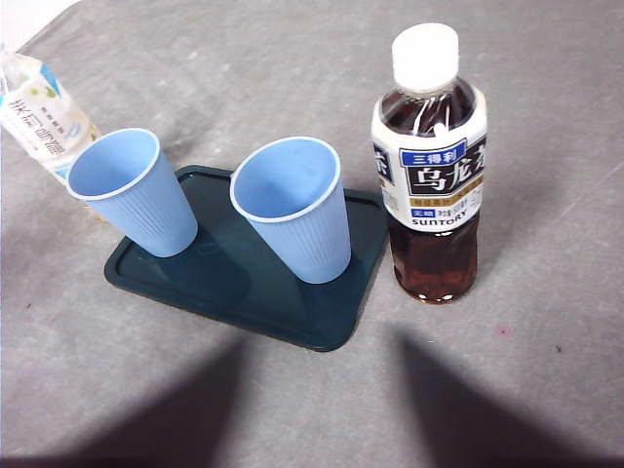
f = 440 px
How far away does the point at (80, 150) sit from the point where this was shot? Roughly is fine. Write numbers in words.
Sixteen inches

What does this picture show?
Two light blue cups stand on a dark tray on a grey surface, with a bottle of dark drink on the right and a pale bottle with a printed label on the left.

The dark bottle @ (429, 185) is how far from the camera? Roughly is fine. Write numbers in words.
Ten inches

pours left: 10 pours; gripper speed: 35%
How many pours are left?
10 pours

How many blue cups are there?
There are two blue cups.

Tell which is farther away: the point at (562, 370) or the point at (182, 258).
The point at (182, 258)

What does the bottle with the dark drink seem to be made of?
It seems to be made of clear plastic.

